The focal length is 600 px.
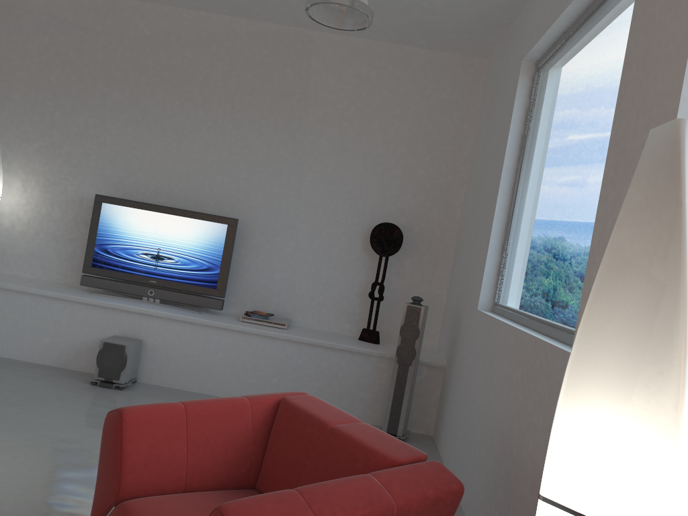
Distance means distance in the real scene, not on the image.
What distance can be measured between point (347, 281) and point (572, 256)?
307 cm

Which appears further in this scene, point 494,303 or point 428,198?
point 428,198

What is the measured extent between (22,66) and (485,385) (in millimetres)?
5295

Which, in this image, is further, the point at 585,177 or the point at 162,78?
the point at 162,78

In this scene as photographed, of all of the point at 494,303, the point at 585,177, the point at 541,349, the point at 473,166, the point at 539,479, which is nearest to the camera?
the point at 539,479

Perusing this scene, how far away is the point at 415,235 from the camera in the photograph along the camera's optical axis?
18.9 ft

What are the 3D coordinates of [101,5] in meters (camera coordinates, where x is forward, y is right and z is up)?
(5.82, -2.37, 2.46)

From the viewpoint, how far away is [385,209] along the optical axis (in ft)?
18.9

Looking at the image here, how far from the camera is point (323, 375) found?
5.19 meters

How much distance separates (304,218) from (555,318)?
3.20m

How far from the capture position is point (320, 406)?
2689mm

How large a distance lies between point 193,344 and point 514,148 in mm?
3121

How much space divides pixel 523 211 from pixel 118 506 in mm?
2964

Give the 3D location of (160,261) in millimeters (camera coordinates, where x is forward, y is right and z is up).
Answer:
(5581, -1721, -35)

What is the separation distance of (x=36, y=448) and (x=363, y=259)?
3234 mm

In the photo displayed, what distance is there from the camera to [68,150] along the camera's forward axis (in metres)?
5.84

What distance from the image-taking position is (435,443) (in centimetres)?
496

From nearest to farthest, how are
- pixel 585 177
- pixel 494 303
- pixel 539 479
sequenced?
pixel 539 479, pixel 585 177, pixel 494 303

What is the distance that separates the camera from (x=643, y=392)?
3.32 ft

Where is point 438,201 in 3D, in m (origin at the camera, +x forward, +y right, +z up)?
(5.75, 0.91, 0.55)

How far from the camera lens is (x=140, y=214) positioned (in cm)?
558

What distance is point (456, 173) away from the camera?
575 centimetres

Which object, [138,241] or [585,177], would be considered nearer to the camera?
[585,177]
